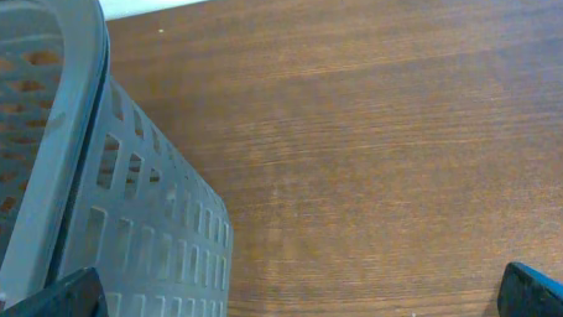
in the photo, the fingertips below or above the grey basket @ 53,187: below
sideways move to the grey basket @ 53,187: left 0.09 meters
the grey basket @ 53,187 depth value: 0.14 meters
